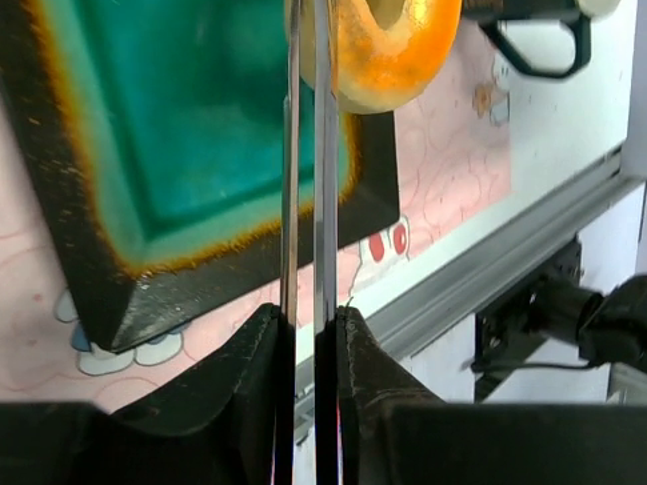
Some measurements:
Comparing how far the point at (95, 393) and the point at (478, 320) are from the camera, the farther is the point at (478, 320).
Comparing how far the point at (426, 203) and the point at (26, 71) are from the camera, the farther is the point at (426, 203).
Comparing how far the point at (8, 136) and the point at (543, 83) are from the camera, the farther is the point at (543, 83).
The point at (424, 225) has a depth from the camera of 41.1 cm.
